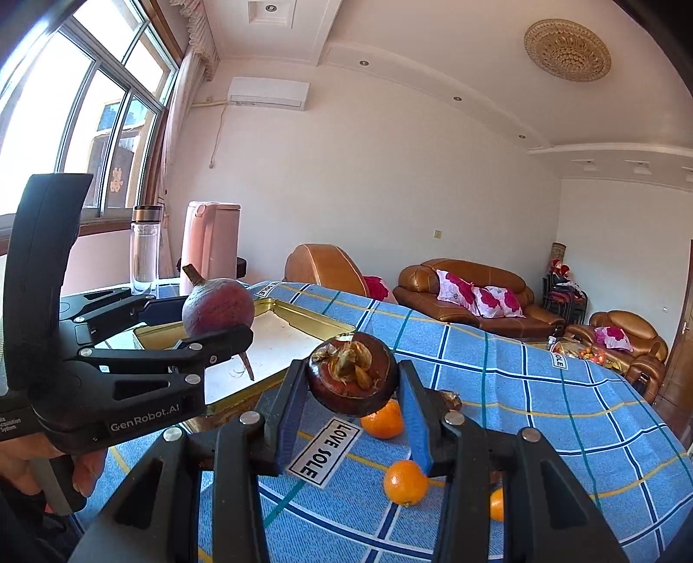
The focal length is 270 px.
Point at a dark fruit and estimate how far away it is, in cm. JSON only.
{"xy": [352, 370], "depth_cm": 10.4}
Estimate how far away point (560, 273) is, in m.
3.047
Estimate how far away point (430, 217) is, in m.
2.818
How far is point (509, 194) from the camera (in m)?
3.012
